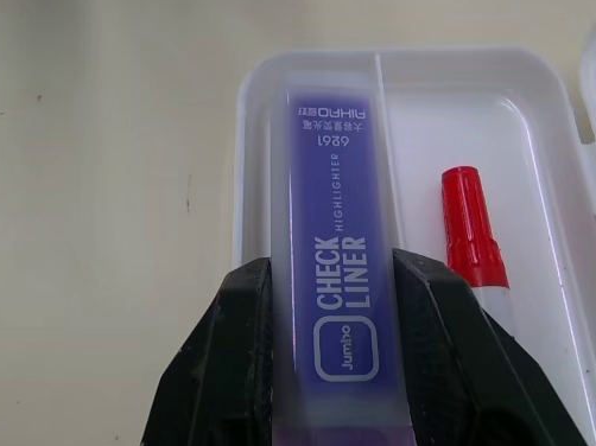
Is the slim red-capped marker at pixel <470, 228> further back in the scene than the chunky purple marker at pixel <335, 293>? yep
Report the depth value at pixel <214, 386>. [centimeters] Its depth is about 6 cm.
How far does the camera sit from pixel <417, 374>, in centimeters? The camera is 8 cm from pixel <417, 374>.
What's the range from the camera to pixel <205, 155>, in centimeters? It's 14 cm away.
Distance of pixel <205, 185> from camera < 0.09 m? nope
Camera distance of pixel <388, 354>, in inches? Roughly 3 in from the viewpoint.
